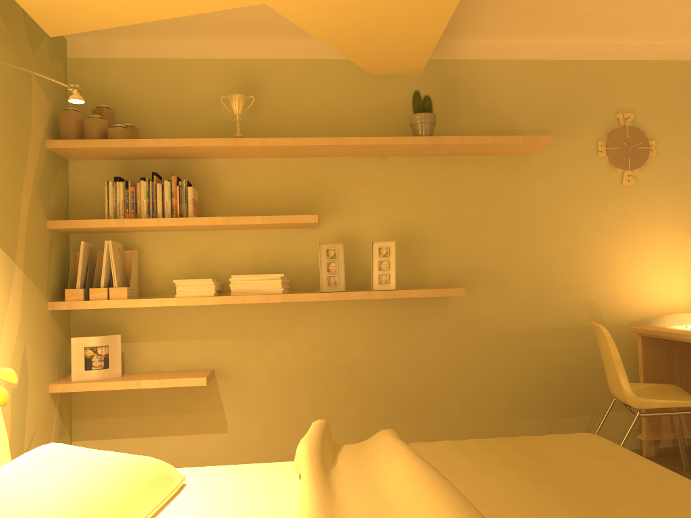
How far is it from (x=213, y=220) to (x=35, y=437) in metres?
1.29

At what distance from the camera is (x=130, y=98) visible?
10.8ft

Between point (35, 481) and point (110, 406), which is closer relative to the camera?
point (35, 481)

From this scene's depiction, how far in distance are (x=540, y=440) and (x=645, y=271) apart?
5.98ft

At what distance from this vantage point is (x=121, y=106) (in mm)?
3288

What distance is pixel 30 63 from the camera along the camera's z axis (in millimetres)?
2790

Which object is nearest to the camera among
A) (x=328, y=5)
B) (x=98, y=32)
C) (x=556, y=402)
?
(x=328, y=5)

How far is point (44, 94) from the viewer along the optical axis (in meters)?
2.95

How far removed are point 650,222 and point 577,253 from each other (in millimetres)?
489

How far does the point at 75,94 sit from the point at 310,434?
1344 millimetres

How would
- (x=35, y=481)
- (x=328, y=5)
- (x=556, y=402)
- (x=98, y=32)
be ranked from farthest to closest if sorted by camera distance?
(x=556, y=402) → (x=98, y=32) → (x=328, y=5) → (x=35, y=481)

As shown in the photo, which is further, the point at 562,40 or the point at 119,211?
the point at 562,40

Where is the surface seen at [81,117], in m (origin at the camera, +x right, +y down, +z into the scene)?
(-1.35, -0.72, 3.05)

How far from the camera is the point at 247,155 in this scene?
129 inches

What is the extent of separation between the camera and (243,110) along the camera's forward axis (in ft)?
11.0

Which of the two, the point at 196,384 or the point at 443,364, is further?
the point at 443,364

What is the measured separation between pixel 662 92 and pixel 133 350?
3420 mm

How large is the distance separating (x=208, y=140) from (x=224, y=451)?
5.46ft

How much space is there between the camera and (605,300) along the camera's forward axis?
3.50 meters

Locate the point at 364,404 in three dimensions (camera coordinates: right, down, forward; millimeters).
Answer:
(107, 812, 3342)

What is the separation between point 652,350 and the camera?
3.34m

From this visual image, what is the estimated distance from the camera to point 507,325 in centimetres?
344

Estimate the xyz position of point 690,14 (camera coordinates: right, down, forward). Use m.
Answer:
(1.85, -1.31, 3.21)
